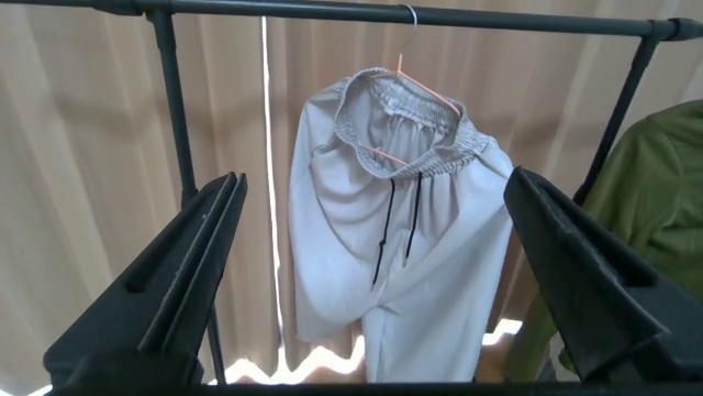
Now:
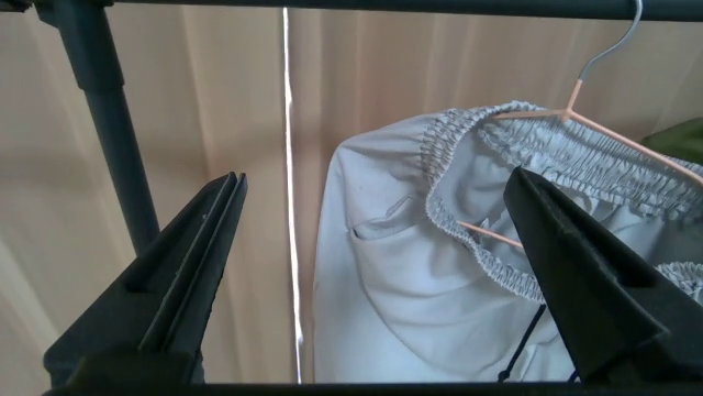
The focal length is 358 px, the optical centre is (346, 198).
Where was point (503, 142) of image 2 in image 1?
[378, 92]
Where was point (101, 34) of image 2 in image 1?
[171, 28]
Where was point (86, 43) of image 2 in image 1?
[165, 32]
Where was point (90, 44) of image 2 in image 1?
[167, 32]
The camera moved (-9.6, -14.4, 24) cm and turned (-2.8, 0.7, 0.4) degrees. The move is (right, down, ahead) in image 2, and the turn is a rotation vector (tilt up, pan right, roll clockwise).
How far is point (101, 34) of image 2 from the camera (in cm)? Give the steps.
Match in image 1: (171, 28)
Lens distortion: small
Corrected for the turn = (171, 28) rotated by (2.8, -0.7, -0.4) degrees = (160, 6)
Disparity in x = 160 - 101 = 59 px
Pixels from centre = 160 - 346 = -186 px
Depth = (focal length · move right - pixels from centre · move ahead) / disparity = (358 · (-9.6) - (-186) · 24) / 59 = (-3436.8 - (-4464)) / 59 = 1027.2 / 59 = 17.4 cm
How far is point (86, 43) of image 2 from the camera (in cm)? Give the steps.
Match in image 1: (165, 32)
Lens distortion: small
Corrected for the turn = (165, 32) rotated by (2.8, -0.7, -0.4) degrees = (154, 10)
Disparity in x = 154 - 86 = 68 px
Pixels from centre = 154 - 346 = -192 px
Depth = (focal length · move right - pixels from centre · move ahead) / disparity = (358 · (-9.6) - (-192) · 24) / 68 = (-3436.8 - (-4608)) / 68 = 1171.2 / 68 = 17.2 cm
